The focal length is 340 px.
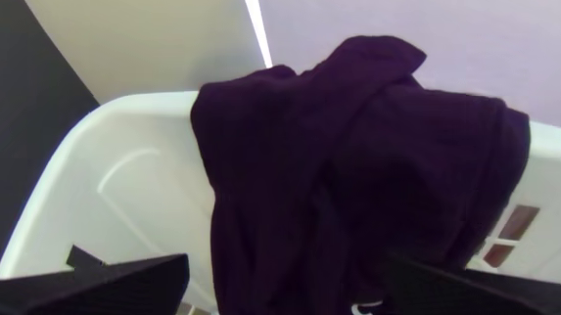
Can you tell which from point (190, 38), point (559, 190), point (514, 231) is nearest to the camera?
point (559, 190)

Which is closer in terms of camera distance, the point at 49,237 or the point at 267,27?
the point at 49,237

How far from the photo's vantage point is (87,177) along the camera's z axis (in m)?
0.218

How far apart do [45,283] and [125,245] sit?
0.212 m

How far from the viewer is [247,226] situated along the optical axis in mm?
201

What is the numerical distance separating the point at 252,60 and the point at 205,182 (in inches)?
13.04

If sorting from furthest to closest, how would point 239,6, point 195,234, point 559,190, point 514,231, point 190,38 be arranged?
point 190,38, point 239,6, point 195,234, point 514,231, point 559,190

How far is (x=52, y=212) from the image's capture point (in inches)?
7.59

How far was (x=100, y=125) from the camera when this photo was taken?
21.7 centimetres

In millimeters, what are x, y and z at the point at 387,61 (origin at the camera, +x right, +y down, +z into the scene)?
(58, -53, 173)

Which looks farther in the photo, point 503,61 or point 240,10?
point 240,10

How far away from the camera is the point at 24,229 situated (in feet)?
0.577

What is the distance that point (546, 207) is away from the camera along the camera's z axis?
0.142m

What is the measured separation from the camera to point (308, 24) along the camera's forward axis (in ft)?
1.379

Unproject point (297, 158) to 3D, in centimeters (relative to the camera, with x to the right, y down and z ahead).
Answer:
(0.8, 0.1, 16.5)

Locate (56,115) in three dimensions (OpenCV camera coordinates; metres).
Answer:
(-0.562, -0.113, 0.712)

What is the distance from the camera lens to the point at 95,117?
0.217 metres

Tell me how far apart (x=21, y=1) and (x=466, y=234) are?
0.876 metres

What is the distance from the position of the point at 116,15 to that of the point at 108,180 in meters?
0.438

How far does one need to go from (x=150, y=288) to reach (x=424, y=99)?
136 millimetres

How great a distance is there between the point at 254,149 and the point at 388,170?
0.230ft

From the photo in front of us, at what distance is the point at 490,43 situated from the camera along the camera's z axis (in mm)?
333
